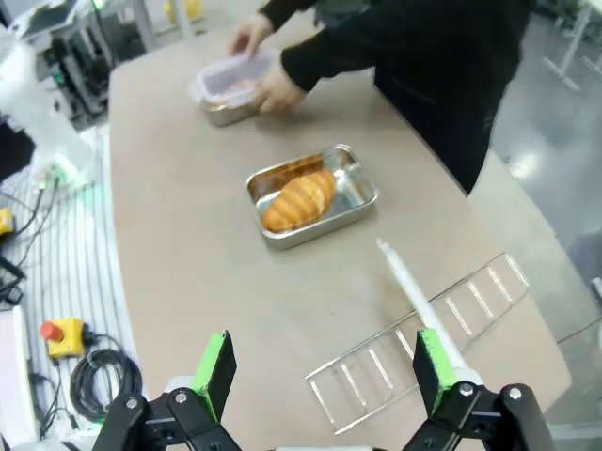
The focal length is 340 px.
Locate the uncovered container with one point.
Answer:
(353,199)

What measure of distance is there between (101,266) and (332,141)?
0.567 meters

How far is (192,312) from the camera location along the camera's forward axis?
1.578 feet

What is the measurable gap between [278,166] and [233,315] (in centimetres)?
23.9

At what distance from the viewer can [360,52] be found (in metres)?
0.492

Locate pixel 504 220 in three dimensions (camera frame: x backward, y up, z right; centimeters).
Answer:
(-154.5, 7.1, 104.7)

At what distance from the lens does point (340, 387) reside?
1.382 ft

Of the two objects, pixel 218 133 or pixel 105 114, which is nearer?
pixel 218 133

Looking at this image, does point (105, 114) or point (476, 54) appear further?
point (105, 114)

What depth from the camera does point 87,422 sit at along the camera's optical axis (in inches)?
18.82

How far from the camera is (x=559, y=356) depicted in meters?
0.409

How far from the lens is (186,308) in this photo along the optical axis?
0.483 metres

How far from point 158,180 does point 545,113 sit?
8.691 feet

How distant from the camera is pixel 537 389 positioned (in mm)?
389

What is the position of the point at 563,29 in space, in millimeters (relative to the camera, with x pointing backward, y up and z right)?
(-2799, 2588, 3320)

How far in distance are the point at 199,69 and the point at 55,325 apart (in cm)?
68.0

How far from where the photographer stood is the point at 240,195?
577mm

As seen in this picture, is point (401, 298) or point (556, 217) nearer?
point (401, 298)
